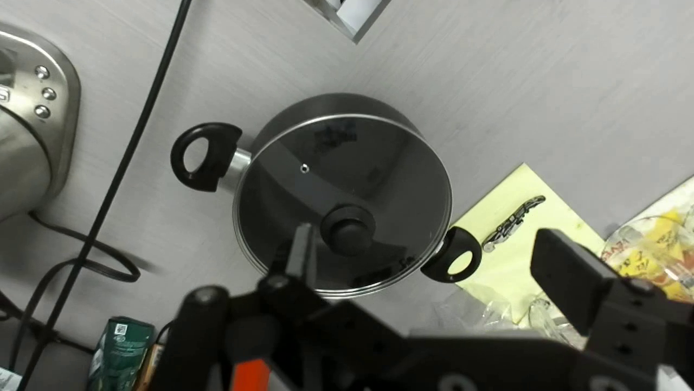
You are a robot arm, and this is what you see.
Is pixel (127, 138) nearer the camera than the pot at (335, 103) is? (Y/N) N
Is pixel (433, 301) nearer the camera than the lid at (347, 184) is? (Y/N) N
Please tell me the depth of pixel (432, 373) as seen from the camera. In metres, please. approximately 0.074 metres
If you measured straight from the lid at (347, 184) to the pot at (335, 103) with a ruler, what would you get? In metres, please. approximately 0.087 metres
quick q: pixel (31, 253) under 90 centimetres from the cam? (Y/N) Y
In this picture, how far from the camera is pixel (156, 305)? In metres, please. approximately 0.632 metres
